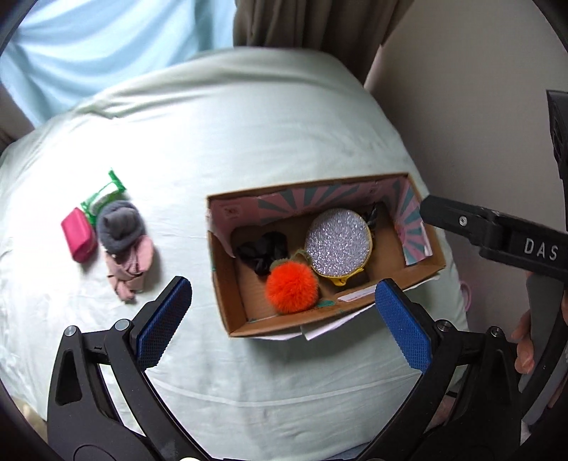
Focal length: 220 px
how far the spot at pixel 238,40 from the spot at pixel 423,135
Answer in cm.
68.8cm
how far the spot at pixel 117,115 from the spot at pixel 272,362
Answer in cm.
68.1cm
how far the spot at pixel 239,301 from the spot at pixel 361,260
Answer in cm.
18.2cm
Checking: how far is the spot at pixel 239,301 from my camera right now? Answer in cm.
29.2cm
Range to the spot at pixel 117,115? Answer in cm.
41.7cm
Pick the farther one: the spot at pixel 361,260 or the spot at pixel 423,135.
the spot at pixel 423,135
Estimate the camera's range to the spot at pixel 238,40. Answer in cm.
54.5cm
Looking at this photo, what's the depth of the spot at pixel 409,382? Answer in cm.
26.2cm
